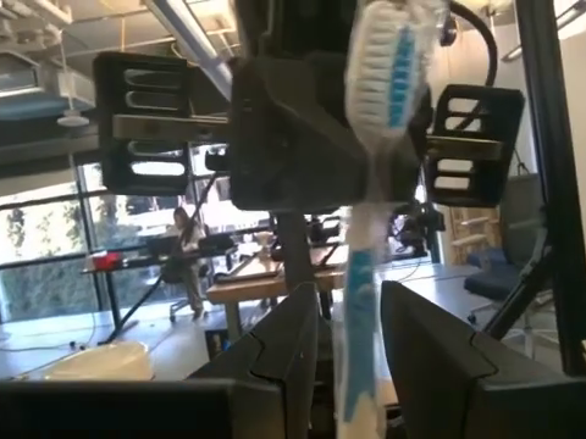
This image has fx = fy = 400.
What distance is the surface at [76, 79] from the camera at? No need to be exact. 174 inches
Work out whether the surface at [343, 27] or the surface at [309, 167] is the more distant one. The surface at [343, 27]
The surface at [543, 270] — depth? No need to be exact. 19 inches
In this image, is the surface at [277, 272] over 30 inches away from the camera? Yes
